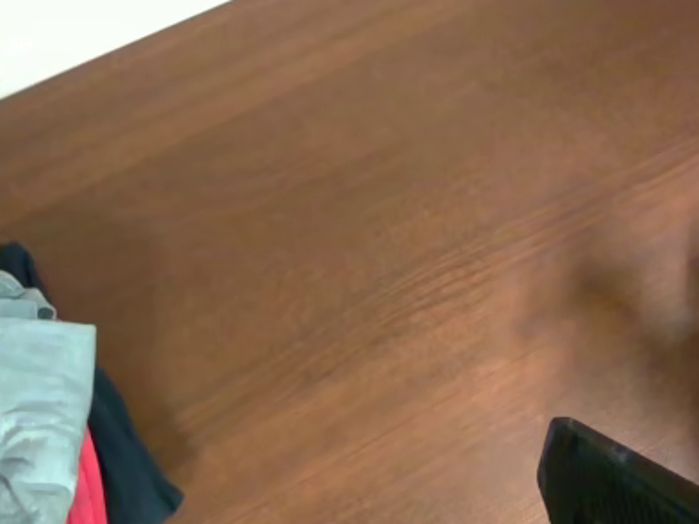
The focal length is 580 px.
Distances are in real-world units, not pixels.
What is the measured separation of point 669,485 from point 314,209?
1.576ft

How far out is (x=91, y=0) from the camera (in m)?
0.544

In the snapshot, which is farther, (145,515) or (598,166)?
(598,166)

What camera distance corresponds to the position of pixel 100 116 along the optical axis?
0.568 meters

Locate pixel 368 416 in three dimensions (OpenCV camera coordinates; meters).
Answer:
(0.013, 0.124, 0.475)

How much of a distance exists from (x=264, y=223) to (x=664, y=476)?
476 millimetres

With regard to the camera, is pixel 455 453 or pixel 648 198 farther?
pixel 648 198

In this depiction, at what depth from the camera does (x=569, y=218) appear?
562 millimetres

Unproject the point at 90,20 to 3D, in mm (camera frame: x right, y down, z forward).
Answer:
(-268, -251, 559)

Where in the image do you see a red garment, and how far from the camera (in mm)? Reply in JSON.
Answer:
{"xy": [93, 505], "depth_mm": 374}

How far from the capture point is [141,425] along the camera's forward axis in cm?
45.4

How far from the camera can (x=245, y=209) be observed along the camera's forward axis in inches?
21.23

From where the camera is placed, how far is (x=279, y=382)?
1.571 ft

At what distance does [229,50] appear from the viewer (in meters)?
0.614

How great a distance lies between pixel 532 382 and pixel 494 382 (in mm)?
30

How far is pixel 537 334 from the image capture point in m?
0.516

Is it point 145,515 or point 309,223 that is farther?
point 309,223

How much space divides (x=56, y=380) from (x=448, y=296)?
12.75 inches
